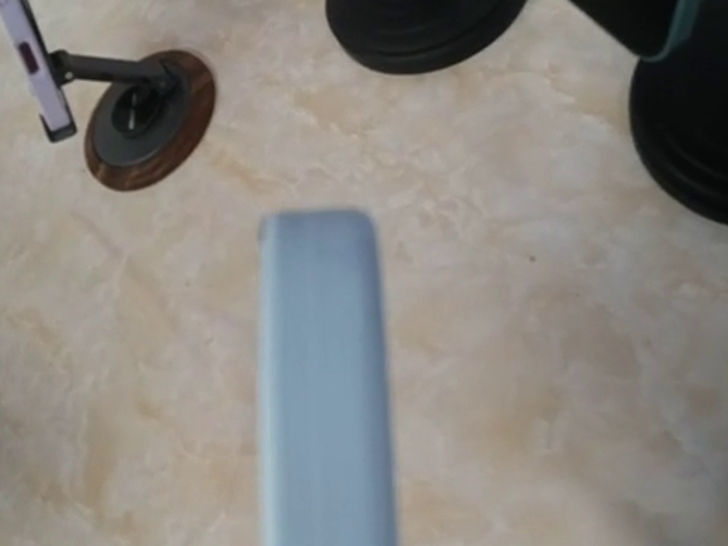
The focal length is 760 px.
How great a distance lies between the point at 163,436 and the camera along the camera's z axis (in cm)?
35.9

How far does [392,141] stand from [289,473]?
315mm

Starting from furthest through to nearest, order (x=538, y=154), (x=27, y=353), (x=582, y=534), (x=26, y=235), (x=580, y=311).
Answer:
(x=26, y=235) → (x=27, y=353) → (x=538, y=154) → (x=580, y=311) → (x=582, y=534)

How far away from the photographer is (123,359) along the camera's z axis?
38.6 cm

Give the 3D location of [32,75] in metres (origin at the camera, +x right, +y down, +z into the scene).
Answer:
(-0.159, -0.096, 0.342)

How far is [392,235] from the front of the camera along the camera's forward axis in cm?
34.8

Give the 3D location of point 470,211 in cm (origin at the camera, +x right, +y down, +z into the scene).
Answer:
(4.7, -2.7, 33.7)

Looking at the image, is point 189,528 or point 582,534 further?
point 189,528

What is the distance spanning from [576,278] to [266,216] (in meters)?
0.158

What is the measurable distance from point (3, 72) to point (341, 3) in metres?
0.295

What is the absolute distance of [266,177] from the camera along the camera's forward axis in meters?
0.391

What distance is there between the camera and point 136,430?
1.204 feet

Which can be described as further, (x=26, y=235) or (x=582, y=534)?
(x=26, y=235)

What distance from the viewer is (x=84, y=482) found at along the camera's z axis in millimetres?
369

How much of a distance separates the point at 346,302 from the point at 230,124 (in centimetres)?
36.2

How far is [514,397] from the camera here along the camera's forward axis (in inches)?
11.82

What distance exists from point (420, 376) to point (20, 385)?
0.240m

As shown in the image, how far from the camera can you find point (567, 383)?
0.294 m

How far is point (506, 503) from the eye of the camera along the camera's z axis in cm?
28.6

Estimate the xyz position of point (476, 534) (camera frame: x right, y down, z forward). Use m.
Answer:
(0.044, 0.101, 0.286)

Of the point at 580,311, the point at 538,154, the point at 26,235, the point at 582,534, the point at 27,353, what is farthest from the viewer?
the point at 26,235

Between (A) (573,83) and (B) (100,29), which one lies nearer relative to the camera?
(A) (573,83)

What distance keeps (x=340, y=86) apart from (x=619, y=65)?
0.465 feet
